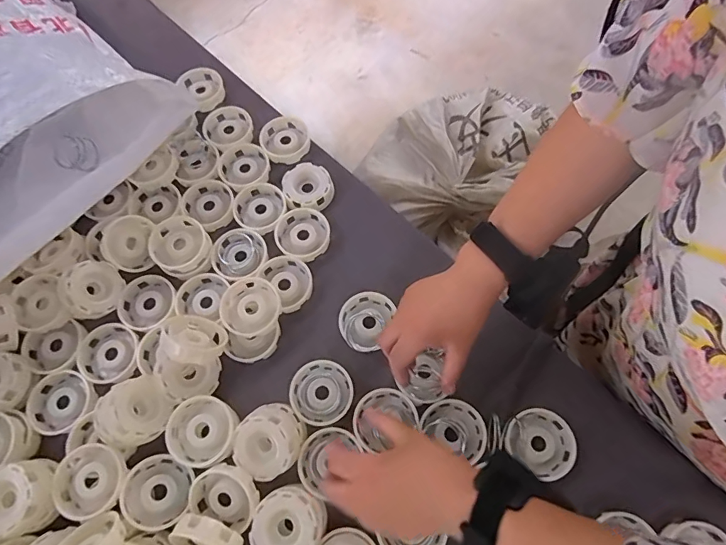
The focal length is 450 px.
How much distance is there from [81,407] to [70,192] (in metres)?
0.245

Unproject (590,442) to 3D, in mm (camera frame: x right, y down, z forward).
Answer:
(233, 174, 459)

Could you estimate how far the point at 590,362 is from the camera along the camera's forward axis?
559 millimetres

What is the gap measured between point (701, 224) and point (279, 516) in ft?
1.330

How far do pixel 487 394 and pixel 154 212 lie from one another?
1.520ft

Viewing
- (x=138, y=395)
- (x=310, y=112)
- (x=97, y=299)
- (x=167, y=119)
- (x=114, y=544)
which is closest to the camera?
(x=114, y=544)

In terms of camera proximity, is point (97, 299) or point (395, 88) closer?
point (97, 299)

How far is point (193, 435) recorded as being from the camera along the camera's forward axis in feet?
1.470

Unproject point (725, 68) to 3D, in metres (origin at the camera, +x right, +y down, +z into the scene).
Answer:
(0.190, -0.107, 0.236)

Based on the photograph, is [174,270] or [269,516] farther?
[174,270]

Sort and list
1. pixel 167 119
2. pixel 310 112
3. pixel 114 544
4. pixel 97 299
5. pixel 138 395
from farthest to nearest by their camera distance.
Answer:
pixel 310 112, pixel 167 119, pixel 97 299, pixel 138 395, pixel 114 544

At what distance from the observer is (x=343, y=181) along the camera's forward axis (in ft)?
1.999

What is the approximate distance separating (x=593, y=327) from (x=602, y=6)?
1.690 metres

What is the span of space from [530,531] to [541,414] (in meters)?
0.205

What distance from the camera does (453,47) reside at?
172.1 cm

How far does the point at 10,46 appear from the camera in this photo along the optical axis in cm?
43.6

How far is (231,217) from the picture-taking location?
0.571 meters

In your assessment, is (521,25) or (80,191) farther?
(521,25)

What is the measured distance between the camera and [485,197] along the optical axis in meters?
0.675

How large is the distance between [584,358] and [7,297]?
0.684m

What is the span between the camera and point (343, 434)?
1.536 feet

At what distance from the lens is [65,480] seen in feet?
1.429

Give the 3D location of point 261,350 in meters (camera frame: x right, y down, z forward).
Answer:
(-0.115, 0.088, 0.511)
